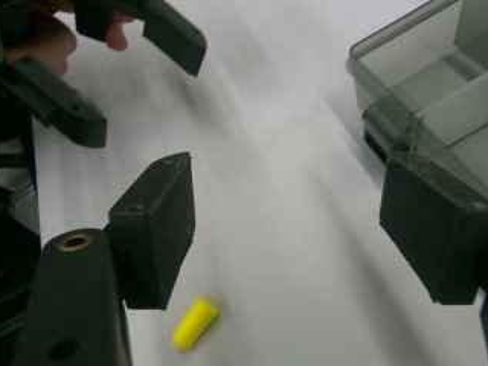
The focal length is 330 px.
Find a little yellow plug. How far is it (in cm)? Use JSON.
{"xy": [202, 314], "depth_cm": 15.1}
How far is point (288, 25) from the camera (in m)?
0.237
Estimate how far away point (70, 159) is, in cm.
24.4
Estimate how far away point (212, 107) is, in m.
0.223
